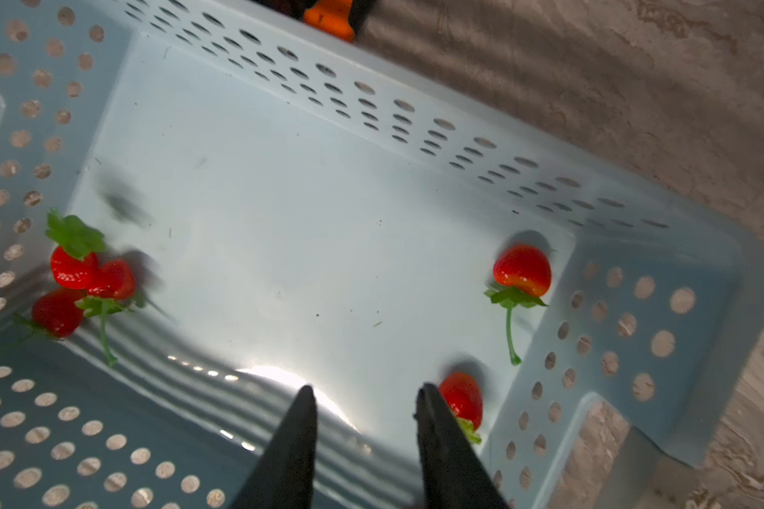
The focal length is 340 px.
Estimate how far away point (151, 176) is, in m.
0.194
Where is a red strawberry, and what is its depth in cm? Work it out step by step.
Location: (75, 274)
Edge pixels: (50, 265), (96, 273)
Span in pixels = sqrt((96 - 50)^2 + (273 - 265)^2) = 47 px
Actual span ≈ 2.5 cm
Depth = focal length * actual span / span in pixels = 340 * 2.5 / 47 = 18.1 cm
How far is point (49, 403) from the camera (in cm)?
17.9
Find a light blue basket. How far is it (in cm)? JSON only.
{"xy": [319, 196], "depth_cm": 18.9}
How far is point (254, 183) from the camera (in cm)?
19.1
